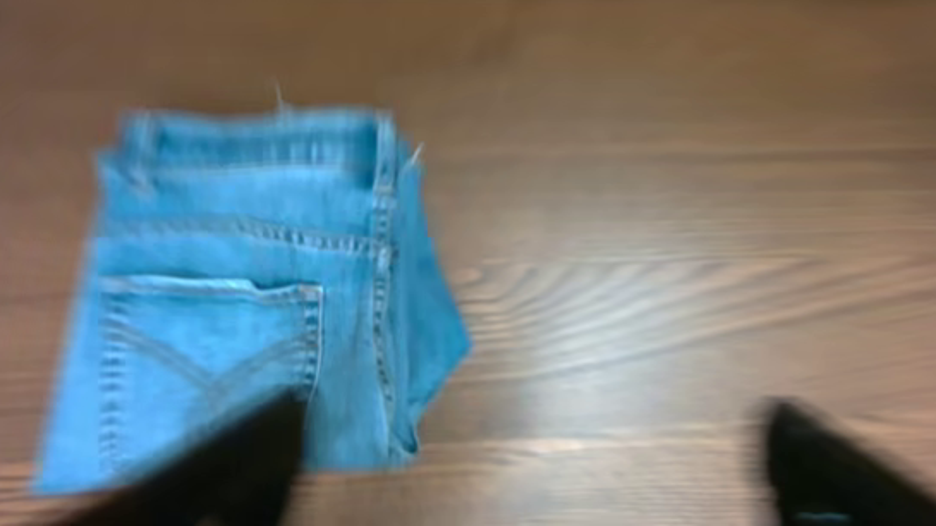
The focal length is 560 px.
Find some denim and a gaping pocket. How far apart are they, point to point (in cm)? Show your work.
Denim: pixel (265, 291), depth ≈ 35.2 cm
Gaping pocket: pixel (212, 339), depth ≈ 35.2 cm
Gap in the image plane ≈ 4.6 cm
Depth gap = 35.2 - 35.2 = 0.0 cm
Straight-line distance = √(gap in the image plane² + depth gap²) = √(4.6² + 0.0²) = 4.6 cm
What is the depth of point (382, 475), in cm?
37.8
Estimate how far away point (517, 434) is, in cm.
39.3
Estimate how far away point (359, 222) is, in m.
0.359
